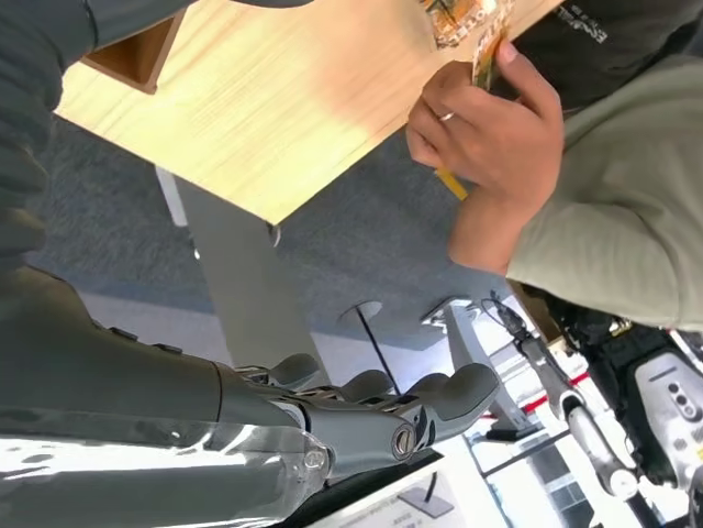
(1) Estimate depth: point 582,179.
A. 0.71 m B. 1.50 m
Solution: A
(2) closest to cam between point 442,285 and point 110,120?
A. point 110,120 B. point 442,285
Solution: A
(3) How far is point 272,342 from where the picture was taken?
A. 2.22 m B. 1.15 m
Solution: B
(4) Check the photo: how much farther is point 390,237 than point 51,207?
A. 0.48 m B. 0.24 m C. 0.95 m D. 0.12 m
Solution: C
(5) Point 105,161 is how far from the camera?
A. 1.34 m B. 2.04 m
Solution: A
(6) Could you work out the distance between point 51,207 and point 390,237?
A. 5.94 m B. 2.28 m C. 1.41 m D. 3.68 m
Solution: C
